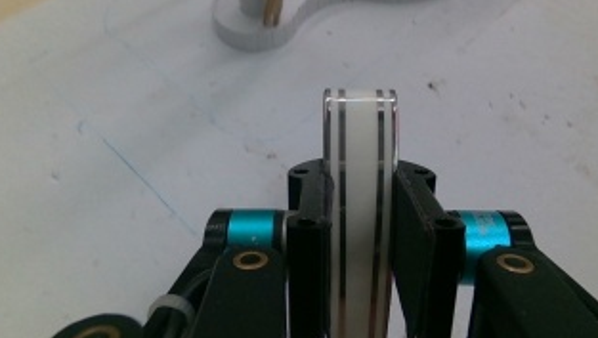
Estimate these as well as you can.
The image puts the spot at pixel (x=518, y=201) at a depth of 22.8 cm.
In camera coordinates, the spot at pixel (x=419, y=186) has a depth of 9.0 cm.
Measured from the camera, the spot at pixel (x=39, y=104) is 26.4 cm away.
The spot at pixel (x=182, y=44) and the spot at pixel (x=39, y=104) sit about 9.6 cm from each other.
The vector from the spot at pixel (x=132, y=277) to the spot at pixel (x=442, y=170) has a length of 17.7 cm.
